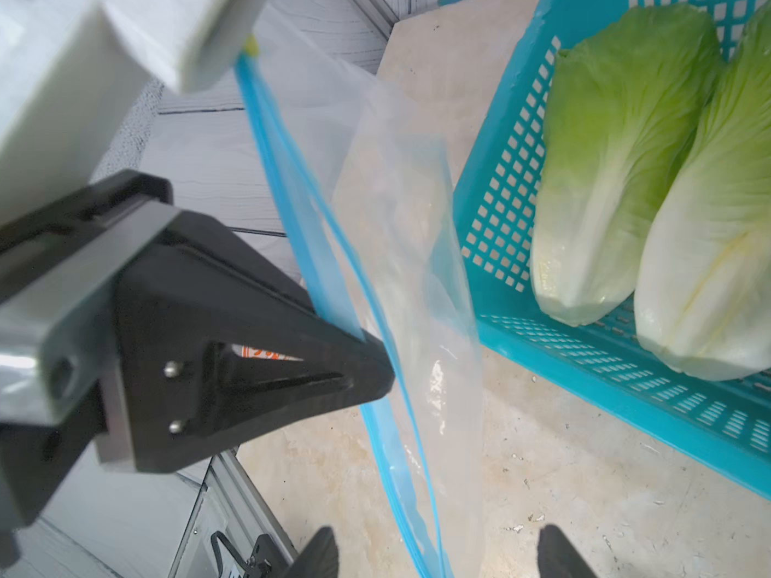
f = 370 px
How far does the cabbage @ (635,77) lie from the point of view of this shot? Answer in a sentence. Looking through the camera, the cabbage @ (635,77) is about 20.2 cm away.
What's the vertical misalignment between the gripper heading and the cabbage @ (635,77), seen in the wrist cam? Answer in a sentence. From the hand camera's perspective, the cabbage @ (635,77) is offset from the gripper centerline by 11.1 cm up.
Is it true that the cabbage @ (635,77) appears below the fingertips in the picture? No.
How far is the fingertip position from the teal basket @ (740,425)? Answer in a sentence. The straight-line distance between the gripper tips and the teal basket @ (740,425) is 16.6 cm.
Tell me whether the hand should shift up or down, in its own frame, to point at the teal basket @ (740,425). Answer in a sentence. To aim directly at the teal basket @ (740,425), the end effector must shift, in its own frame, down.
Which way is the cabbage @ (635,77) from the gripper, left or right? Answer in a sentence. Relative to the gripper, the cabbage @ (635,77) is on the right.
